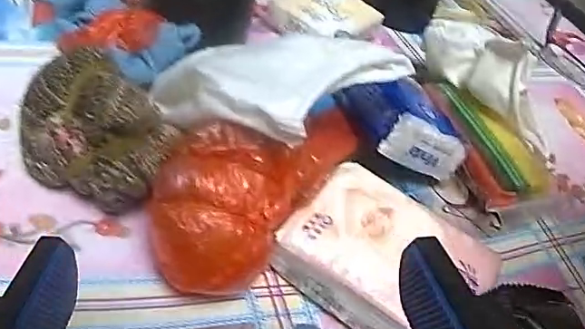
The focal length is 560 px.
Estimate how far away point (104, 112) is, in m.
0.19
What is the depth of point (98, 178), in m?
0.19
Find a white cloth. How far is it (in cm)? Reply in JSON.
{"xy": [268, 88], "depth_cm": 18.1}
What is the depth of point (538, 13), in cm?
48.6
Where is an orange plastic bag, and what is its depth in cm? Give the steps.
Location: (222, 195)
Endpoints: (181, 141), (283, 219)
Size in the image = sqrt((283 - 181)^2 + (219 - 141)^2) = 128 px
Actual size ≈ 4.1 cm
Distance = focal length * actual size / size in the image = 560 * 4.1 / 128 = 17.9 cm
